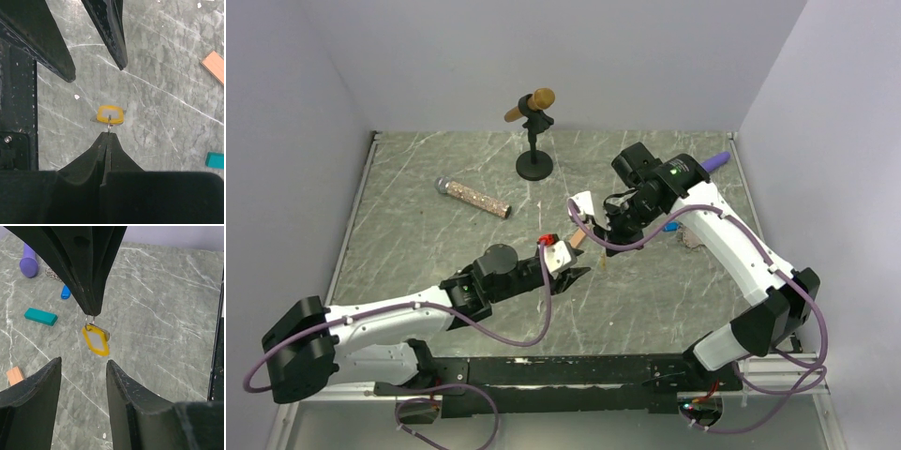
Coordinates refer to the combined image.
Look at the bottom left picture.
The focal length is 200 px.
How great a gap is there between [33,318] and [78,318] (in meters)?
0.103

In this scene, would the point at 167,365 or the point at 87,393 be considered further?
the point at 167,365

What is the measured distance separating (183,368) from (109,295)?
0.232 metres

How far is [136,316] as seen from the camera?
44.0 cm

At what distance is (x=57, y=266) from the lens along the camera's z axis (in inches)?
4.78

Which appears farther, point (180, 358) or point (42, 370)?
point (180, 358)

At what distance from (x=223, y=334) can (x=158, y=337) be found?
118 millimetres

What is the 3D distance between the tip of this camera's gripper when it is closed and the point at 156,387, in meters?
0.233

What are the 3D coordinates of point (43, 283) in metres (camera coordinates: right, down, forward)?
(-0.182, -0.145, 0.521)

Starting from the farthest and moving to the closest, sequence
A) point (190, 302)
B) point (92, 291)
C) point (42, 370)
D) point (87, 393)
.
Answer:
1. point (190, 302)
2. point (87, 393)
3. point (92, 291)
4. point (42, 370)

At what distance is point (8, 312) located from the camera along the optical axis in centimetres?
47.0

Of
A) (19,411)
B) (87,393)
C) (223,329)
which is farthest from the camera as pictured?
(223,329)

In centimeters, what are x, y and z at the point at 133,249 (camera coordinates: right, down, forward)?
(6.0, -24.9, 57.9)

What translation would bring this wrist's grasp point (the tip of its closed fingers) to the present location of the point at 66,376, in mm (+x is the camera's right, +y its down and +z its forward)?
(-65, 53, 221)

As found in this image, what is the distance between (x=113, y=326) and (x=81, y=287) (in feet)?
0.969

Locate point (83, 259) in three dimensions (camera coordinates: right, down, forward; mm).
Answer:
(-16, -44, 113)

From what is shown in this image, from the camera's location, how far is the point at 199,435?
32 mm

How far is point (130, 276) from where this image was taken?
20.30 inches

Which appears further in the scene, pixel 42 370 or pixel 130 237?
pixel 130 237

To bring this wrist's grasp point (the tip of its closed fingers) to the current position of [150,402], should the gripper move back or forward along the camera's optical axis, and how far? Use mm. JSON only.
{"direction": "back", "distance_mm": 73}

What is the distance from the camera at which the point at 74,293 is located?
0.471 ft

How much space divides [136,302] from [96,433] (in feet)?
0.940

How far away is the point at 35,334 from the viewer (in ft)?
1.402

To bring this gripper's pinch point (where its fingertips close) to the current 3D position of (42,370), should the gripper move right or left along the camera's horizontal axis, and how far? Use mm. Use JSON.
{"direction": "left", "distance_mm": 19}

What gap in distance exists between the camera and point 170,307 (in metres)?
0.449

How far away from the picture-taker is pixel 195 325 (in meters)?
0.419

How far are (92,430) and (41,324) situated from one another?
252mm
